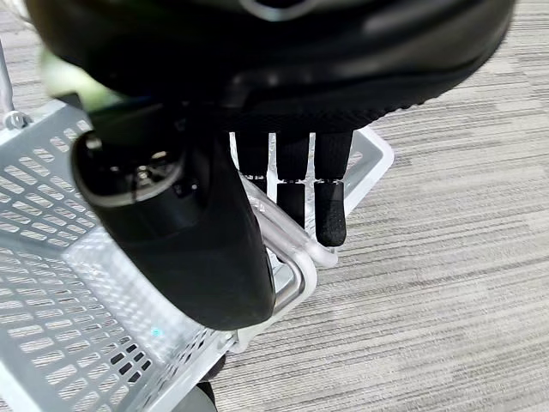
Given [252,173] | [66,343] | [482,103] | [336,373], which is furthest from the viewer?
[482,103]

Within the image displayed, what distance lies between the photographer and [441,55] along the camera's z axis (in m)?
0.05

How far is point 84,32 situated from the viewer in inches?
1.51

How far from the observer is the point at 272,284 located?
0.303ft

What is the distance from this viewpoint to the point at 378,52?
0.147 ft

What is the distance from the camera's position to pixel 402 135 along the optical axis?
63.4 centimetres

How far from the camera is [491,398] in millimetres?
474

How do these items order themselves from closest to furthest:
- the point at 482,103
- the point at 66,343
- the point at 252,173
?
the point at 252,173 → the point at 66,343 → the point at 482,103

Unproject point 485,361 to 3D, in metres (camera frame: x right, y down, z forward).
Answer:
(0.404, 0.281, 0.492)

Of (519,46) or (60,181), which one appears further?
(519,46)

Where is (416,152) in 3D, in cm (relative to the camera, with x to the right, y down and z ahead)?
(34.1, -14.9, 62.1)

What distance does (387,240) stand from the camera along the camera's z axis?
1.821 ft

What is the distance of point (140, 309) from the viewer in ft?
1.25

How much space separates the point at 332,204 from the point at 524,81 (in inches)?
36.32

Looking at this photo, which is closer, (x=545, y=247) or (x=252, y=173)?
(x=252, y=173)

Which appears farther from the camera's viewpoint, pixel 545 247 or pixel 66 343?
pixel 545 247

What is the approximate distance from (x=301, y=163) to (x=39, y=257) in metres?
0.36

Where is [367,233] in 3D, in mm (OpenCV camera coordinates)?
(202, 41, 558)

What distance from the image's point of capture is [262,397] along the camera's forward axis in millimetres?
466

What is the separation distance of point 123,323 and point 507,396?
2.240 feet

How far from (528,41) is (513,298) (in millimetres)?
753
